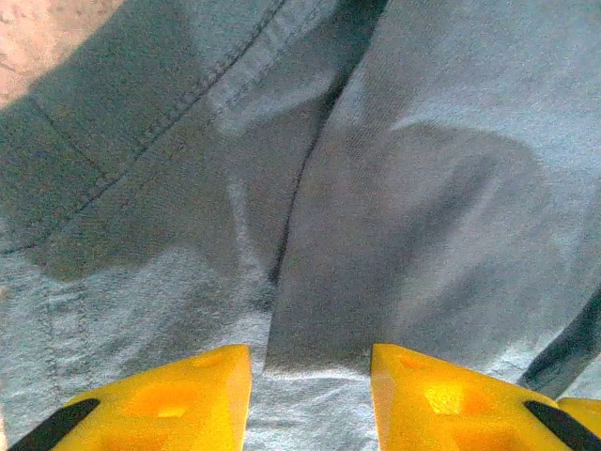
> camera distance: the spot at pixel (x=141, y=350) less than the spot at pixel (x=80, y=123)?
no
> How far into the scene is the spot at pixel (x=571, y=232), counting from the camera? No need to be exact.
I'd estimate 144 millimeters.
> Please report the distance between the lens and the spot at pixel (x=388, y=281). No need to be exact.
The depth is 116 millimeters.
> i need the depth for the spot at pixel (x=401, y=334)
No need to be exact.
Somewhere near 125 millimeters.
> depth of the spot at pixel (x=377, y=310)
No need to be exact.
117 millimeters or so.
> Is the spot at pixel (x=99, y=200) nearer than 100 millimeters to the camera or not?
yes
